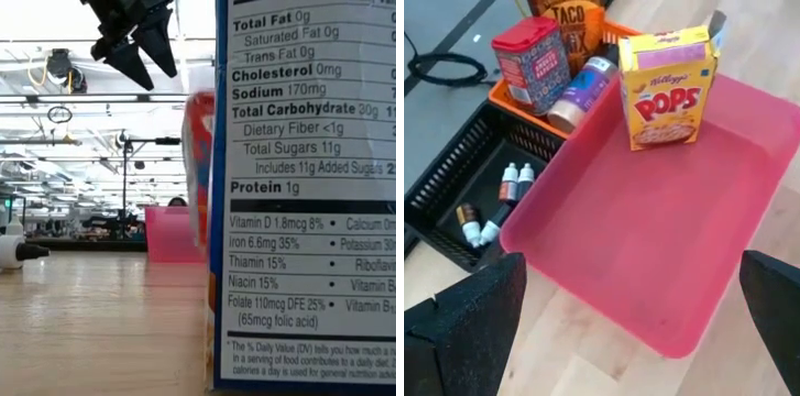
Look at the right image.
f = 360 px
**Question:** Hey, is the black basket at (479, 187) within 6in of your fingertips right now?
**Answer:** No.

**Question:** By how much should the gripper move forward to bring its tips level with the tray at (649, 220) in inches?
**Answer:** 9.6in.

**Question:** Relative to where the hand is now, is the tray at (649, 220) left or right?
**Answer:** Right.

